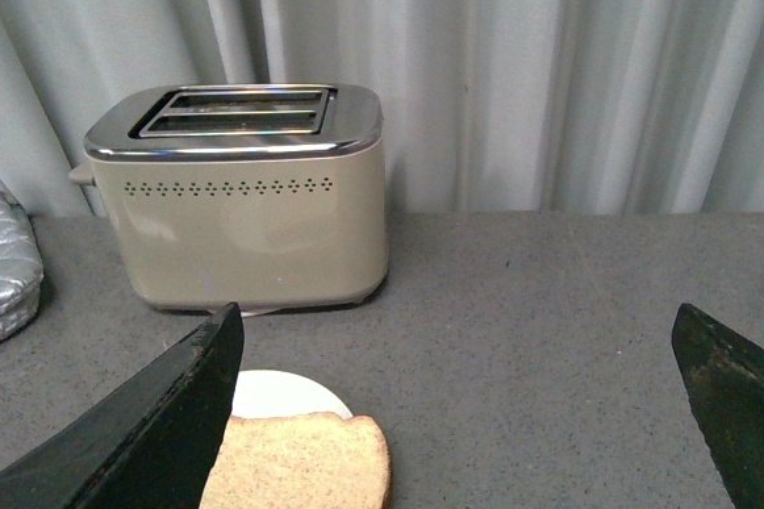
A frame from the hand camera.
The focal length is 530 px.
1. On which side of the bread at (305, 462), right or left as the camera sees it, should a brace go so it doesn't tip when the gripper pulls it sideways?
right
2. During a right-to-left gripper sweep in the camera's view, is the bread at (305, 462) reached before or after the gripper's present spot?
after
